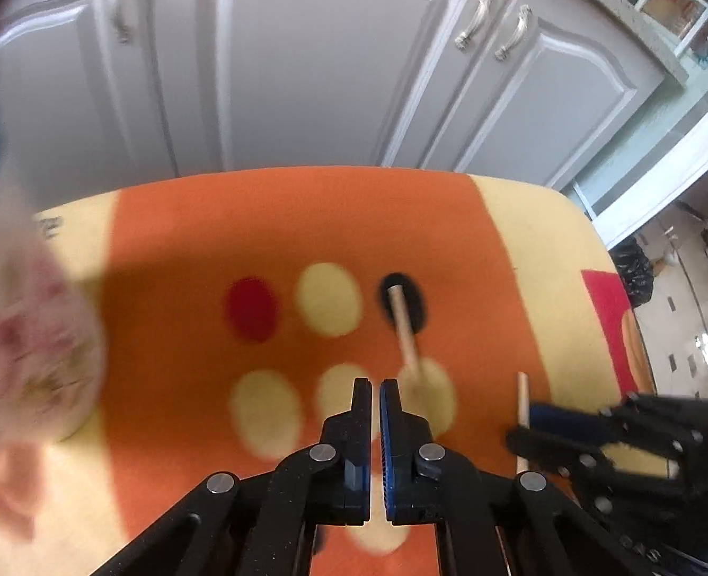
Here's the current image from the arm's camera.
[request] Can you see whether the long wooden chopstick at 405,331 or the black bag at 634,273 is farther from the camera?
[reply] black bag
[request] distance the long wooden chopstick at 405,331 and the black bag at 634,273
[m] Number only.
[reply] 0.967
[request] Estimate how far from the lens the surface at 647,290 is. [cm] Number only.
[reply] 68.3
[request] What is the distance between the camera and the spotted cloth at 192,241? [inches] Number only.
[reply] 6.7
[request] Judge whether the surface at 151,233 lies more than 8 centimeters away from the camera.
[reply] yes
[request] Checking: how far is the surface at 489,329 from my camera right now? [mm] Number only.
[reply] 185
